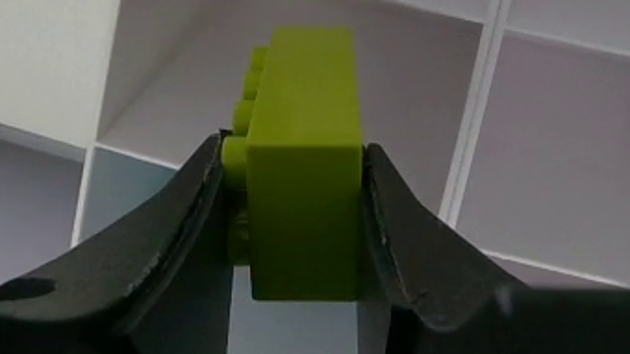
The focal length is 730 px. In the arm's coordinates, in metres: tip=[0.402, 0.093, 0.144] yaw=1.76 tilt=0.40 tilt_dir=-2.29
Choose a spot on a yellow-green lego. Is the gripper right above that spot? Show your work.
Yellow-green lego: at (302, 160)
Where the gripper would land: (300, 157)
Error right in the image ≈ 0.006 m
Error up in the image ≈ 0.016 m
Image right, in the arm's axes = (cos(yaw), sin(yaw)) = (cos(1.76), sin(1.76)) = (-0.188, 0.982)
Image up, in the arm's axes = (-sin(yaw), cos(yaw)) = (-0.982, -0.188)
Move = error right · image right + error up · image up = 0.006 · (-0.188, 0.982) + 0.016 · (-0.982, -0.188) = (-0.017, 0.003) m
Goal = tip + move = (0.402, 0.093) + (-0.017, 0.003) = (0.385, 0.096) m
Distance to move = √((-0.017)² + 0.003²) = 0.017 m
Lined up (within 0.02 m)? 0.017 < 0.02, so yes
